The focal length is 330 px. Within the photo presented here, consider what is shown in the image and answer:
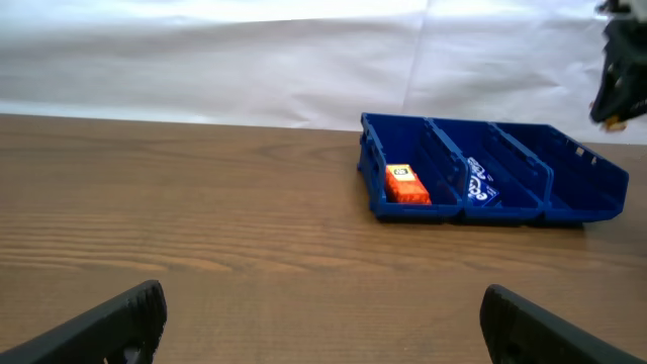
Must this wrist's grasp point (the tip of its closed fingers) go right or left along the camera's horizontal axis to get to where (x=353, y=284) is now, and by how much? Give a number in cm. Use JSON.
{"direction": "right", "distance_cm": 3.5}

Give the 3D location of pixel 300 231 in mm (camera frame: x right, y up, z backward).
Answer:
(-18, -55, -373)

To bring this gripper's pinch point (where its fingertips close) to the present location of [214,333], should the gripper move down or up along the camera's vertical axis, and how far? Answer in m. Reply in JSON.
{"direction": "down", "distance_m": 0.084}

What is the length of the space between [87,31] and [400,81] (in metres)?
0.516

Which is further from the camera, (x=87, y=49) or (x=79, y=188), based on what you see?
(x=87, y=49)

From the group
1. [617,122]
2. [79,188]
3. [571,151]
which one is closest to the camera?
[617,122]

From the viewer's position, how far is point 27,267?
0.987 feet

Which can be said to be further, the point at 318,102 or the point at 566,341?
the point at 318,102

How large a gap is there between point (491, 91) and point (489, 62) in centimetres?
5.5

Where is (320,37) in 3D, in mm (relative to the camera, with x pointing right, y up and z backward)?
(7, 234, -528)

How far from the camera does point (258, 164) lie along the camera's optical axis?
0.493 m

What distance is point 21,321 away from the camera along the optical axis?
256mm

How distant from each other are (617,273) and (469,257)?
160 millimetres

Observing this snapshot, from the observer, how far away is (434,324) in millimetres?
282

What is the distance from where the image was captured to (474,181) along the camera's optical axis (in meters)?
0.418

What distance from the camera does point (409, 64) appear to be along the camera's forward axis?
0.557 meters

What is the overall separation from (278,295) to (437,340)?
0.458 feet

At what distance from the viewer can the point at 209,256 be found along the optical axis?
1.084 ft

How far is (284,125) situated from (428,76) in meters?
0.270

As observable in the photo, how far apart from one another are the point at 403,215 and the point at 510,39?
1.283ft

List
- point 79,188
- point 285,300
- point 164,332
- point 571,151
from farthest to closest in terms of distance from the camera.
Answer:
point 571,151, point 79,188, point 285,300, point 164,332

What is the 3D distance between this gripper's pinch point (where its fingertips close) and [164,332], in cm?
21.8

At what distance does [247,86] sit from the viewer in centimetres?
56.6

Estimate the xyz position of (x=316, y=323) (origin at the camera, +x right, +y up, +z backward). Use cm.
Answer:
(0.0, -11.8, -27.5)

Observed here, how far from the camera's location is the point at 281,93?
57.5 centimetres

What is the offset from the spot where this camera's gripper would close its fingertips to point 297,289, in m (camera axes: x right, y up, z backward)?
(-0.018, -0.063, -0.207)

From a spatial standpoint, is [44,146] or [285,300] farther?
[44,146]
